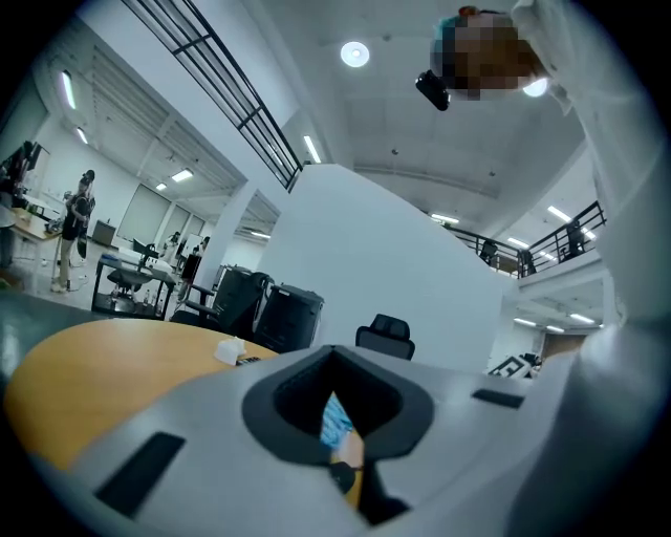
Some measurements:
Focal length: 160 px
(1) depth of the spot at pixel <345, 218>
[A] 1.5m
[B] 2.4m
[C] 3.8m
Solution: B
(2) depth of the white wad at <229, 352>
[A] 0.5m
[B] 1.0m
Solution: A
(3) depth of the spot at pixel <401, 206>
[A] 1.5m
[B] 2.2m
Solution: B
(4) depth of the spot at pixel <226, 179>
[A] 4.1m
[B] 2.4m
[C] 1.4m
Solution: B
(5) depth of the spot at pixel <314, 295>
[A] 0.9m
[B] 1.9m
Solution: B
